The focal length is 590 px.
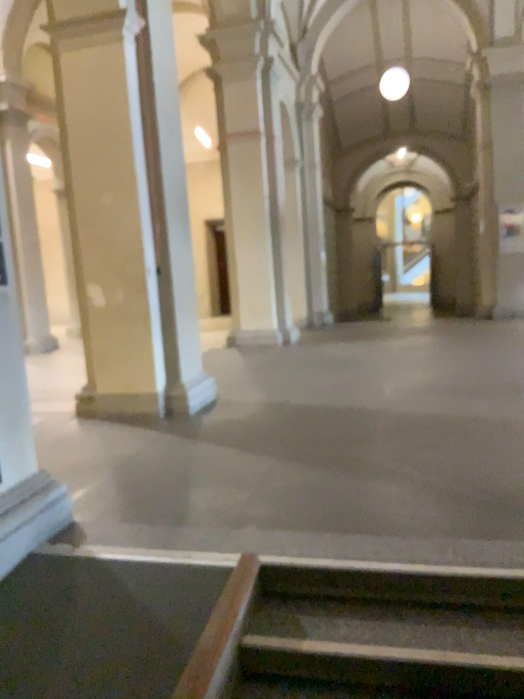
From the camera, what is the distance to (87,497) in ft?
10.5

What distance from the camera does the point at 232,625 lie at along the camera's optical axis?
2020 millimetres

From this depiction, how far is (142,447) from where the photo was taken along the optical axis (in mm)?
4066

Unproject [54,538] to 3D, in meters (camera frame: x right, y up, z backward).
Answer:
(-0.95, -0.90, -2.70)

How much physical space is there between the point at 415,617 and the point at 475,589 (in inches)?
11.0

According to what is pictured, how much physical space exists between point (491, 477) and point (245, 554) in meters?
1.45

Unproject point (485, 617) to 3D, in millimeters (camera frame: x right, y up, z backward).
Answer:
(821, -1005, -2150)

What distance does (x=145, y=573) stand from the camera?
2363 mm

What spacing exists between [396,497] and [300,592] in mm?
810

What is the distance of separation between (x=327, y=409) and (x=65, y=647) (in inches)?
120

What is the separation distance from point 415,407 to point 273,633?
9.19 feet

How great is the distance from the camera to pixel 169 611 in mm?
2104

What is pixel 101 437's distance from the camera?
4.38 metres

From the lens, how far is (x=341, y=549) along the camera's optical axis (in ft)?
8.00

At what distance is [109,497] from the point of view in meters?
3.17

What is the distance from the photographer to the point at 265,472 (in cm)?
343

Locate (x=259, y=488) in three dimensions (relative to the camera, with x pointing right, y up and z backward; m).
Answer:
(-0.01, -0.79, -3.17)
